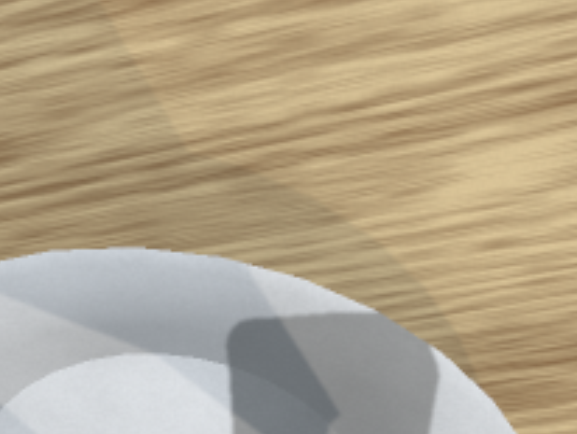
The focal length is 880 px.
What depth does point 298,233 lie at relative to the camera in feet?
0.49

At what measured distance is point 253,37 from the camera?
0.432 feet

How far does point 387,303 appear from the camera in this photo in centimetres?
15.5

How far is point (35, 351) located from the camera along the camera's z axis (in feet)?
0.49

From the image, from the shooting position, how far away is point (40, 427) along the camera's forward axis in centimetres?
16.6

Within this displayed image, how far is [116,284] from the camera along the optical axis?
134mm
